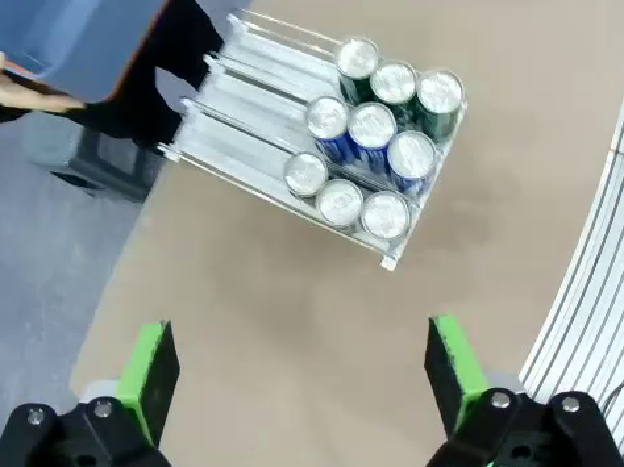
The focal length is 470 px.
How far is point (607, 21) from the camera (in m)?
0.604
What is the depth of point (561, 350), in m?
0.652
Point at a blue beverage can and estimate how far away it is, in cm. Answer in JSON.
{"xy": [328, 113], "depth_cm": 52.4}
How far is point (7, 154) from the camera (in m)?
1.910
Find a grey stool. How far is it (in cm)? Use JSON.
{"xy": [94, 162], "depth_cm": 139.7}
